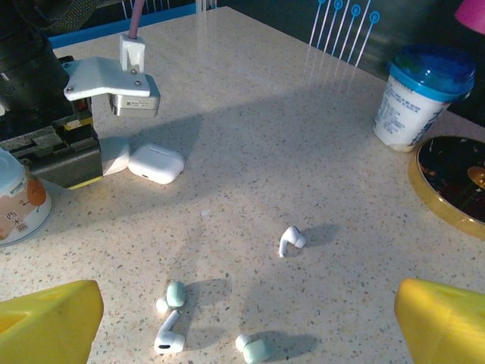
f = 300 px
Say the gripper slides left. Does it end up farther from the charging case at column 155, row 163?

No.

To bring the lid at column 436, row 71 to the charging case at column 155, row 163, should the robot move it toward the left or the right side of the image?

Left.

Which direction on screen, down or up, brings the lid to the charging case at column 155, row 163?

Down.

Will the fingertips stop short of the lid if the gripper is pushed forward 0.6 m?

No.

